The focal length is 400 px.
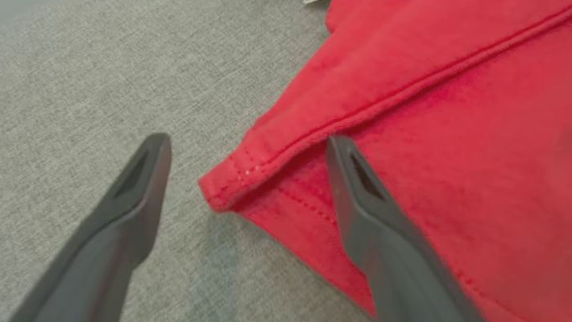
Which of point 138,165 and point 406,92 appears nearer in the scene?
point 138,165

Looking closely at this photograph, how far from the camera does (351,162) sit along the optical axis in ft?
0.31

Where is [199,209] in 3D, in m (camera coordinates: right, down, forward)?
(-0.030, 0.017, 0.135)

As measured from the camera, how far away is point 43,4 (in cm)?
22.5

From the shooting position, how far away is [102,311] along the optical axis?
0.07 meters

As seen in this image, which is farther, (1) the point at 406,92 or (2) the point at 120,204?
(1) the point at 406,92

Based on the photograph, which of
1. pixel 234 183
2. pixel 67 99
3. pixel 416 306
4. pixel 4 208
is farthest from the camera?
pixel 67 99

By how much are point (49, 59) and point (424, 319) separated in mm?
205

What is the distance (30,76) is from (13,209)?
0.255 ft

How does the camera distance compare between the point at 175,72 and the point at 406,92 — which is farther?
the point at 175,72

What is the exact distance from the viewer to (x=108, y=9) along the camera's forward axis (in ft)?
0.67

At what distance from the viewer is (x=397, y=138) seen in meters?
0.12

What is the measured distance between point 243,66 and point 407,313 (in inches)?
4.77

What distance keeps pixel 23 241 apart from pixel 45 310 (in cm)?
9.9

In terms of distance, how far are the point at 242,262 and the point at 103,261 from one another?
0.207ft

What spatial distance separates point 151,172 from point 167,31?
4.78 inches

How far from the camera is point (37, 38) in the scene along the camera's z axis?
0.20 m

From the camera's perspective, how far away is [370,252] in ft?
0.27

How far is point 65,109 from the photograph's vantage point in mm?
166

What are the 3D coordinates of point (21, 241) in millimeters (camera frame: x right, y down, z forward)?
(-99, 31, 137)

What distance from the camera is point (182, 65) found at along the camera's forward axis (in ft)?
0.55

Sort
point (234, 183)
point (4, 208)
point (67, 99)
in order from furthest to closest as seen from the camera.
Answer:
1. point (67, 99)
2. point (4, 208)
3. point (234, 183)

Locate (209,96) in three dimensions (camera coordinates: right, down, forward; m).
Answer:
(-0.031, -0.027, 0.159)
